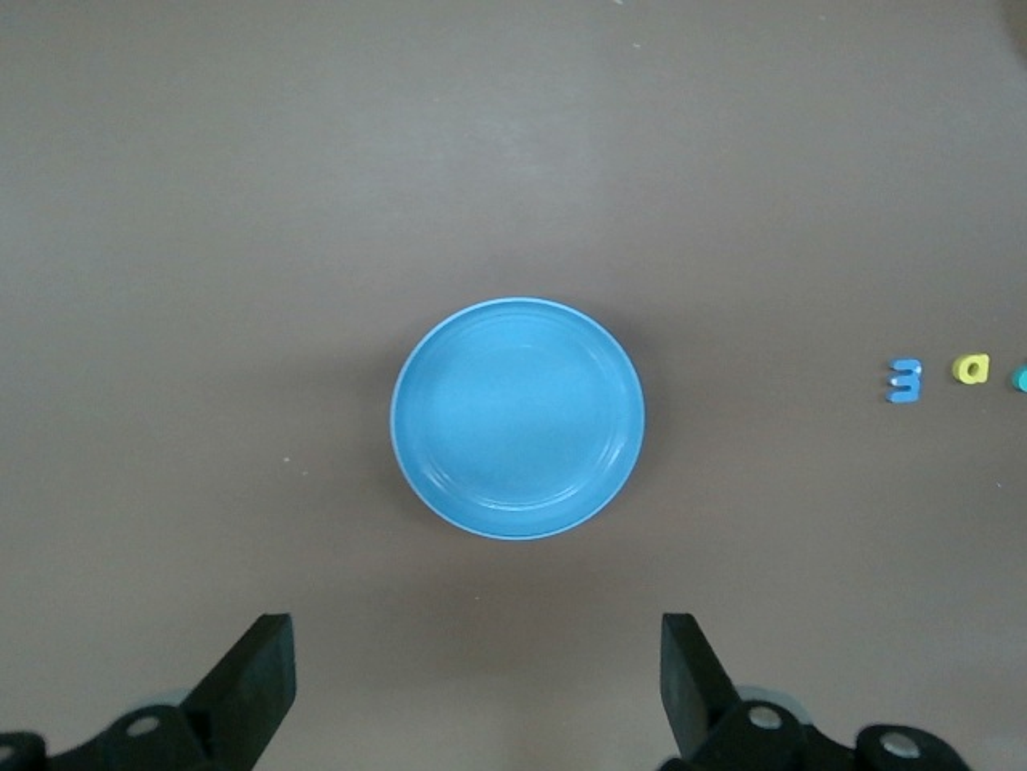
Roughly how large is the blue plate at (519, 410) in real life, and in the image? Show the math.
Physical size ~ 19.6 cm
Edges: (392, 418), (642, 418)
Apparent size = 642 - 392 = 250 px
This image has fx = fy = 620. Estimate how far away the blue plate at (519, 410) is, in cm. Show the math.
Distance from the camera = focal length * physical size / apparent size = 620 * 19.6 / 250 = 48.6 cm
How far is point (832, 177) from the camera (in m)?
0.476
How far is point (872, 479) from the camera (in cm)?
53.8
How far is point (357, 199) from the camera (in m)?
0.463
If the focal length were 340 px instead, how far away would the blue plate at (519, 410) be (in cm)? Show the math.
Distance from the camera = focal length * physical size / apparent size = 340 * 19.6 / 250 = 26.7 cm
